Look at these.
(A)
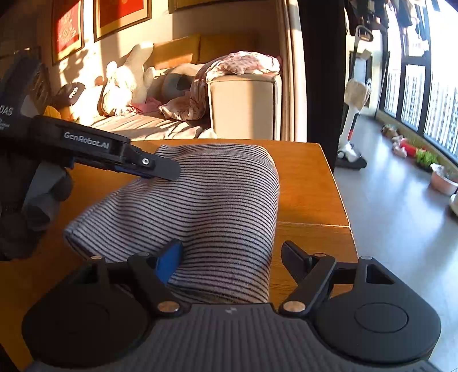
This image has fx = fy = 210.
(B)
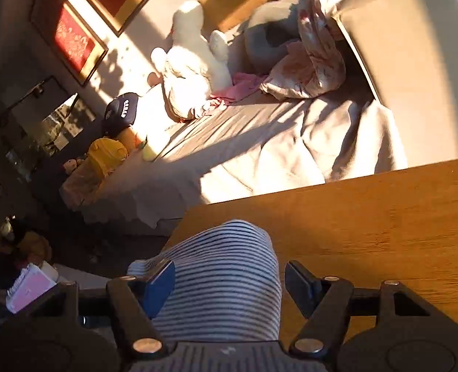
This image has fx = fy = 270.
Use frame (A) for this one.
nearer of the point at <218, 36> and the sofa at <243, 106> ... the sofa at <243, 106>
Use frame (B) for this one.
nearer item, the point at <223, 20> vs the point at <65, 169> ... the point at <223, 20>
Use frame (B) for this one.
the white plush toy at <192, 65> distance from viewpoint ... 1.178 m
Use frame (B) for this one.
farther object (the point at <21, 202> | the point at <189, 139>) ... the point at <21, 202>
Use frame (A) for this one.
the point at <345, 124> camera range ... 1.371 m
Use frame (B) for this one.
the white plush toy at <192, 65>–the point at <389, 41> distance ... 0.980 m
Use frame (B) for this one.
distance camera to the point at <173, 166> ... 0.998 m
